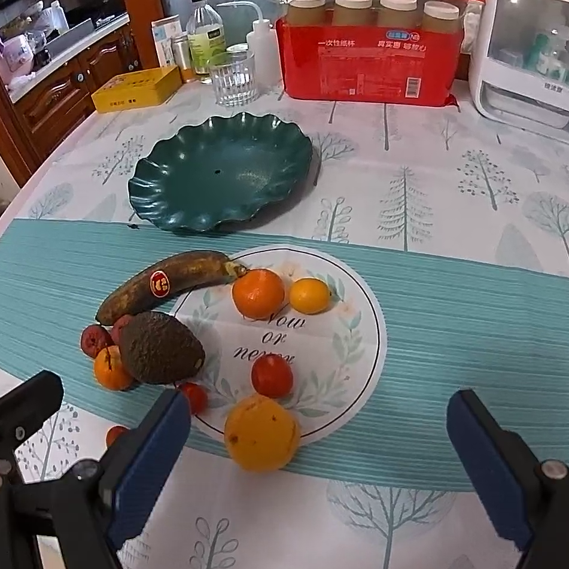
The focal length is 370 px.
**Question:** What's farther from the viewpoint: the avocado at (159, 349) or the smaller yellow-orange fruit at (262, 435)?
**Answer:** the avocado

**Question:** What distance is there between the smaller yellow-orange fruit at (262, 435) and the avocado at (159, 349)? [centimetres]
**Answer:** ~10.8 centimetres

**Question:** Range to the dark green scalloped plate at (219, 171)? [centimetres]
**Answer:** ~45.2 centimetres

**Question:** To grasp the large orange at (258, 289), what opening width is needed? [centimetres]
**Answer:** ~4.6 centimetres

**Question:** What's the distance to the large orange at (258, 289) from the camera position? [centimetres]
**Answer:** ~31.1 centimetres

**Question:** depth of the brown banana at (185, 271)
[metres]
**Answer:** ~0.329 metres

